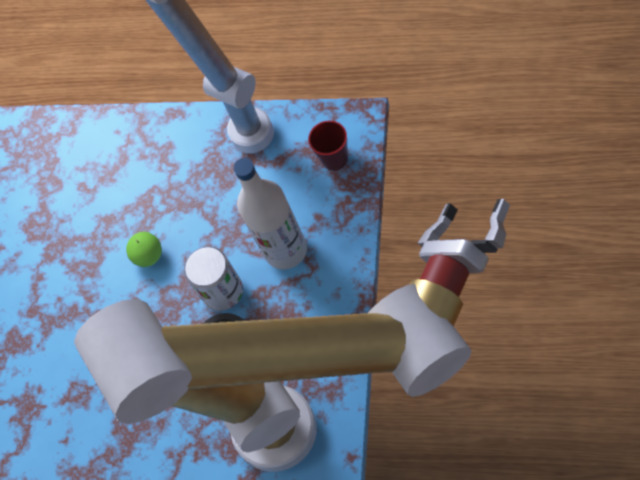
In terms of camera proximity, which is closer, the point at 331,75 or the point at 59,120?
the point at 59,120

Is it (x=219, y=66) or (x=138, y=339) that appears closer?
(x=138, y=339)

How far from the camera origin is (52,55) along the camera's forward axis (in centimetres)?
316.1

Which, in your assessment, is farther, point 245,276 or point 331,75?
point 331,75

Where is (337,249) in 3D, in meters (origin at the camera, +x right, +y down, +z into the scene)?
(0.030, 0.016, 1.926)

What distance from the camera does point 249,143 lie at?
2.00 metres

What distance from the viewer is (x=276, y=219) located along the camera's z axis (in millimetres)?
1770

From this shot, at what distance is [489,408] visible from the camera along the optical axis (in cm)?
253.3

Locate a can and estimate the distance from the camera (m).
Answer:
(213,278), 1.822 m

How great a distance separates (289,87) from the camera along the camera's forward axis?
297.8cm

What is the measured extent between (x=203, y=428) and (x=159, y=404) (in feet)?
1.60

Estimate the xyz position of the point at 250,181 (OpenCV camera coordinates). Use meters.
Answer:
(-0.103, -0.087, 1.689)

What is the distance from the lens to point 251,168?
1671 millimetres

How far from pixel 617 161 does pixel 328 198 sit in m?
1.03

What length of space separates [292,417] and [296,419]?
0.68 inches

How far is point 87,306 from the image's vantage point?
1.97 meters

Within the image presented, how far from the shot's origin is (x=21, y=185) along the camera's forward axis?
2.09 meters

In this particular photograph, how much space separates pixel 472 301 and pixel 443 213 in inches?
41.90
